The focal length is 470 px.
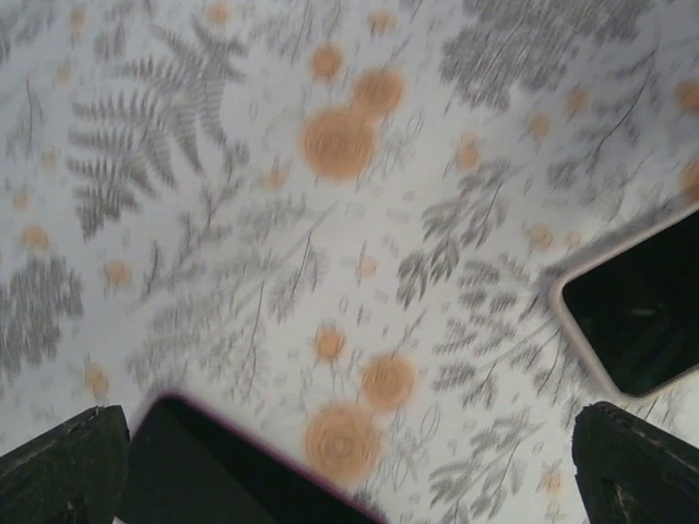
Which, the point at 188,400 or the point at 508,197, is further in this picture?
the point at 508,197

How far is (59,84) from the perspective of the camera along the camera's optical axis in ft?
0.988

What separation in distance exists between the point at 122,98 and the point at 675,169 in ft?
1.112

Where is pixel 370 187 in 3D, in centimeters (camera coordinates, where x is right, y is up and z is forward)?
(1.2, 4.4, 28.0)

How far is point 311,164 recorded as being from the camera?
11.20 inches

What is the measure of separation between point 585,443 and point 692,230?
225mm

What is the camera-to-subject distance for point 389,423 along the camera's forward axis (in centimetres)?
25.5

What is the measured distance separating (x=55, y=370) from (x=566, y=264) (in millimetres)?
298

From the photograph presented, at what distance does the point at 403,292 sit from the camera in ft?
0.880

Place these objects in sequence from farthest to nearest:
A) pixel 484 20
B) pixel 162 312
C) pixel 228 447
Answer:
pixel 484 20, pixel 162 312, pixel 228 447

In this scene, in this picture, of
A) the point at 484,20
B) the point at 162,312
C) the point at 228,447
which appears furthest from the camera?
the point at 484,20

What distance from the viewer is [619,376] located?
9.66 inches

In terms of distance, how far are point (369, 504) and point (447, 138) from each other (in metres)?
0.211

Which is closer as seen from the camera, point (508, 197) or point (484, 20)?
point (508, 197)

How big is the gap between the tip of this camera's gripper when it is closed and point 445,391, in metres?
0.174

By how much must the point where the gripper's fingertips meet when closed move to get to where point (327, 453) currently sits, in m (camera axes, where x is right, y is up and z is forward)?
(-0.012, -0.069, 0.158)

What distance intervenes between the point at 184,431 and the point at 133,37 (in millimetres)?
251

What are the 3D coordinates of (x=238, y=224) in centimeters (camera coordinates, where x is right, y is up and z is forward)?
(-6.6, 2.2, 27.9)

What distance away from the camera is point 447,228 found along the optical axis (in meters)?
0.274

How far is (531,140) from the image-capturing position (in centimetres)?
28.2

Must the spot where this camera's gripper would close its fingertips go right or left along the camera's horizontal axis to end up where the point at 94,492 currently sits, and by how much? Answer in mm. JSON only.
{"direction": "left", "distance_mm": 46}

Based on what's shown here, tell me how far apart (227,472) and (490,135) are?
241mm

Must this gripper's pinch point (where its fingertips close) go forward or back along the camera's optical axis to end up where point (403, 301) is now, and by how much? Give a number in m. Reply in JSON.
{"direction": "forward", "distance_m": 0.172}

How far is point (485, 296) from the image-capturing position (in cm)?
26.6

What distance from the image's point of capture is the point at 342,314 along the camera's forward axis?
267 millimetres

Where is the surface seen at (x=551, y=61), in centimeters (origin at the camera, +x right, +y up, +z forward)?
(12.4, 12.3, 29.1)
